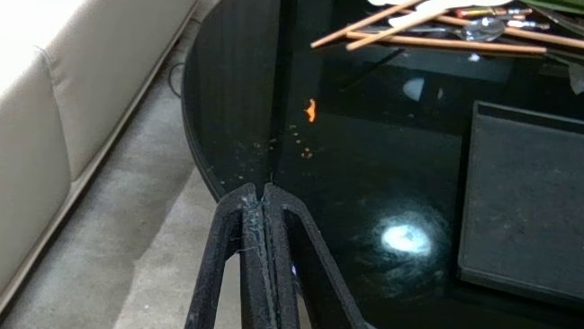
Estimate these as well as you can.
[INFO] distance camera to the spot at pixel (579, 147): 0.638 metres
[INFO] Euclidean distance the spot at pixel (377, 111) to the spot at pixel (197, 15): 1.250 metres
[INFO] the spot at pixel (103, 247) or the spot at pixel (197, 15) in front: the spot at pixel (103, 247)
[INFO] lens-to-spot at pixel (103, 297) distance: 0.980 metres
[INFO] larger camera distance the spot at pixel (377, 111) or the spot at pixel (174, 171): the spot at pixel (174, 171)
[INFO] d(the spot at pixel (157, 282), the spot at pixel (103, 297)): 0.098 metres
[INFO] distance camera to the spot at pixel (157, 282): 1.012 metres
